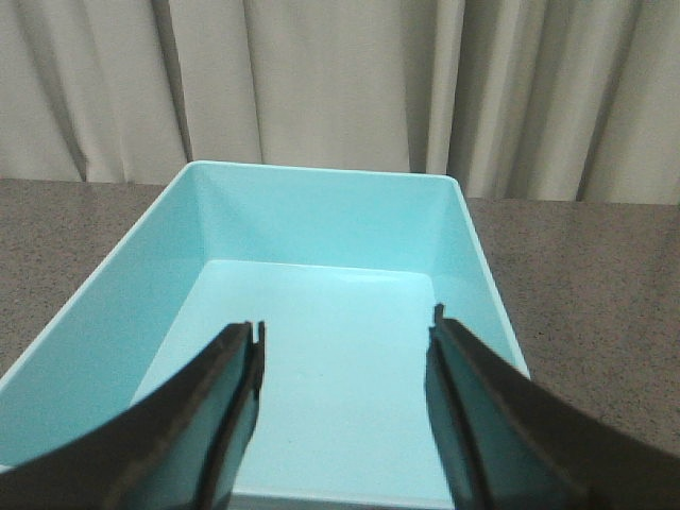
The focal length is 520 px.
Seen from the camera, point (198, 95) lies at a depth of 595mm.
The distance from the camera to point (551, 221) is 617mm.
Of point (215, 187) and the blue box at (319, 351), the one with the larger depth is point (215, 187).
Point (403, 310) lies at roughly 450mm from the camera.
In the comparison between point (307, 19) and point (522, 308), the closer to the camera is point (522, 308).
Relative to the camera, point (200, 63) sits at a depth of 577mm.
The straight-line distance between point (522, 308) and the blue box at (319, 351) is 190mm.
